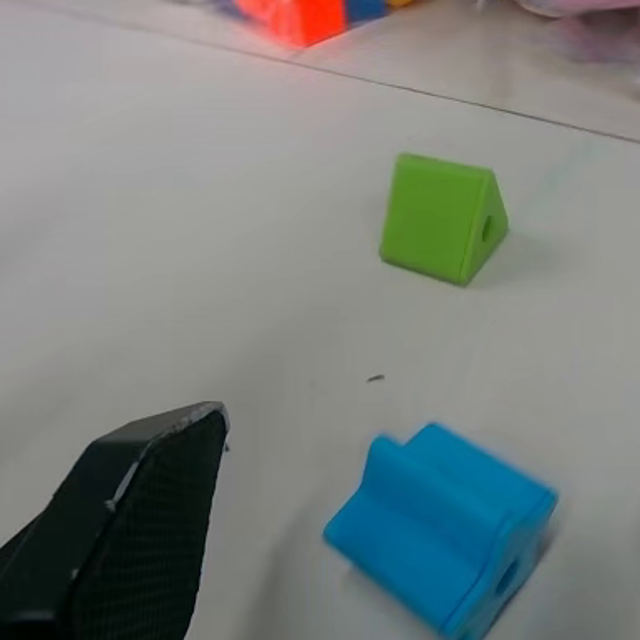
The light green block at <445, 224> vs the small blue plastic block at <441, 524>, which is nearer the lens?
The small blue plastic block is closest.
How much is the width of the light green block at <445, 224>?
37 mm or so.
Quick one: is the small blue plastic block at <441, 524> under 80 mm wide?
Yes.
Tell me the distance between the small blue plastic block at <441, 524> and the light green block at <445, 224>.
I get 100 mm.
